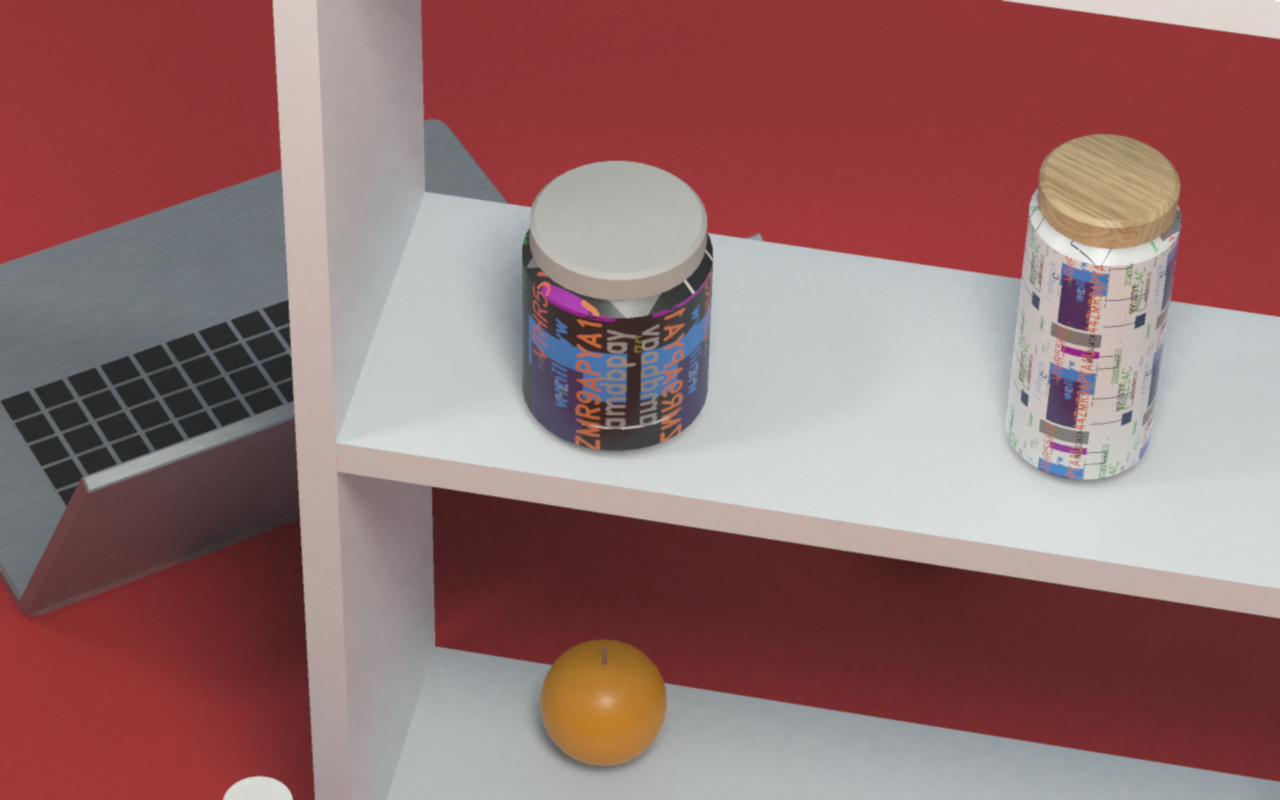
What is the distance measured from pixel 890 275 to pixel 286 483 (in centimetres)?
38.2

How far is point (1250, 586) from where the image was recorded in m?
1.748

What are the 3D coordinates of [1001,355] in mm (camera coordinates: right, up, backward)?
(156, 19, -1841)

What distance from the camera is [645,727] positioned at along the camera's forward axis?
2.038m

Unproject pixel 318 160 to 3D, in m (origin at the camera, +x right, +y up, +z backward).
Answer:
(-0.127, 0.094, -1.686)

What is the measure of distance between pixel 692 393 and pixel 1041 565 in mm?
162

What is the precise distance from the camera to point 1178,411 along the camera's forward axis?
1.819 m

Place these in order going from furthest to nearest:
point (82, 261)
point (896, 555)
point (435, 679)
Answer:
point (82, 261), point (435, 679), point (896, 555)

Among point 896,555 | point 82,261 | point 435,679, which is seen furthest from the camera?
point 82,261

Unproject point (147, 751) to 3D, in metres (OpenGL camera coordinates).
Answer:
(-0.241, -0.172, -2.091)

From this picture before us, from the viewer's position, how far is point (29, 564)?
7.095ft

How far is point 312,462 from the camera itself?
71.12 inches

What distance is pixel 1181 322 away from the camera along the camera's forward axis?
6.097 ft

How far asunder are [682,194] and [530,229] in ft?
0.214

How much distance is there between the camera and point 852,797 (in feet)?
6.745

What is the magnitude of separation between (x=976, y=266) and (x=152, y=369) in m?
0.456

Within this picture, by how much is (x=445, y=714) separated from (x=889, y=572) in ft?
0.825

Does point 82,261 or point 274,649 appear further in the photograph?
point 82,261

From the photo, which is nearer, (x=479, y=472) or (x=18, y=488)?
(x=479, y=472)

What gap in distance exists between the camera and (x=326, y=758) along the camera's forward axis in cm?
194.0

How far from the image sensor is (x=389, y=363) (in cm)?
183.1

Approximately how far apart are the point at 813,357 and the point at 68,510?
379 mm
